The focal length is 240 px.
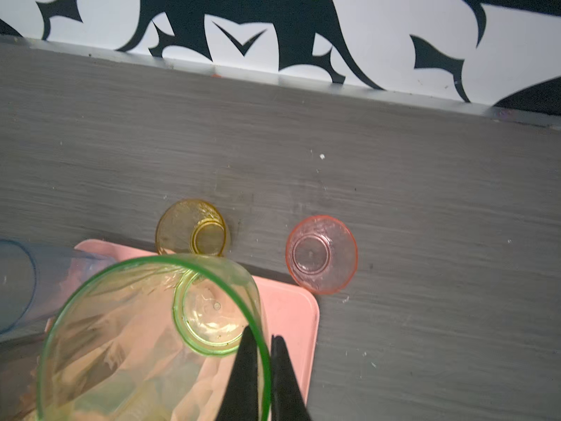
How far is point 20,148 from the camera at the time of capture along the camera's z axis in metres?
0.387

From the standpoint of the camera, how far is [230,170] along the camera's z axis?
1.256 ft

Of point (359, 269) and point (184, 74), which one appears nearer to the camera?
point (359, 269)

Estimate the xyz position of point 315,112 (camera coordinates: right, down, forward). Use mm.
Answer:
(59, -156, 402)

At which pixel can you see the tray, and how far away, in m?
[290, 309], 0.343 m

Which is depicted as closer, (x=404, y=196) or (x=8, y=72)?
(x=404, y=196)

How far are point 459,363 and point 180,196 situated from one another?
1.552 ft

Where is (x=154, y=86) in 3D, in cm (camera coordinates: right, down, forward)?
(-22.1, -20.4, 40.9)

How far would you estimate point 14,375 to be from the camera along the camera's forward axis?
0.213 meters

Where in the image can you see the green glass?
(116, 346)

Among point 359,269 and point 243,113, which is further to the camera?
point 243,113

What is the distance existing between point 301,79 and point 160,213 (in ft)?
1.082

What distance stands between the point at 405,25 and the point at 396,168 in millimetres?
183

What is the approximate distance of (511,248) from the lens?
0.366 m

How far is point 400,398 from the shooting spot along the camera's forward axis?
0.327m

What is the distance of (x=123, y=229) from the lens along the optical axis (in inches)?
14.36

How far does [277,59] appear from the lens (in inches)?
16.02

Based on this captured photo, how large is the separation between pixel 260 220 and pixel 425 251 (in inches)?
10.14

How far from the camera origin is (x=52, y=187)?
37.5 cm
